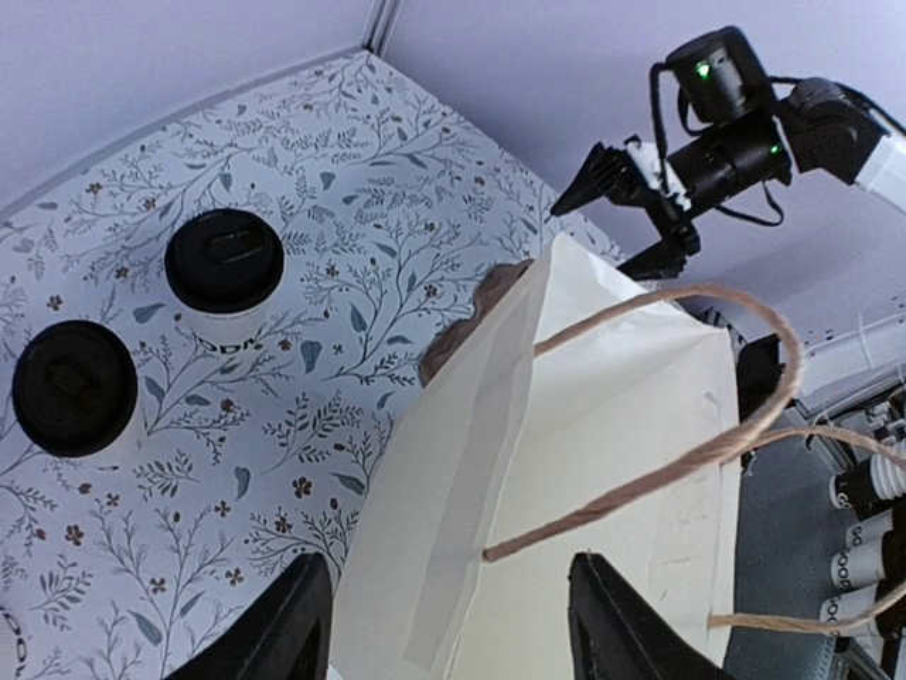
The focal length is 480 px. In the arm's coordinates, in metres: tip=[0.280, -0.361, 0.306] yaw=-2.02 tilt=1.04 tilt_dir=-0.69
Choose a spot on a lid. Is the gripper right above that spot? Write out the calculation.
Lid: pixel (74, 378)
Spot straight below the gripper: (307, 584)
Offset right in the picture ~ -0.170 m
Offset up in the picture ~ 0.091 m
Picture right, in the arm's axes = (cos(yaw), sin(yaw)) = (cos(-2.02), sin(-2.02)) = (-0.434, -0.901)
Picture up, in the arm's axes = (-sin(yaw), cos(yaw)) = (0.901, -0.434)
Move = offset right * picture right + offset up * picture up = -0.170 * (-0.434, -0.901) + 0.091 * (0.901, -0.434) = (0.156, 0.114) m
Target = tip + move = (0.280, -0.361) + (0.156, 0.114) = (0.436, -0.247) m
Distance to move = sqrt(0.156**2 + 0.114**2) = 0.193 m
Lined up (within 0.02 m)? 0.193 >= 0.02, so no
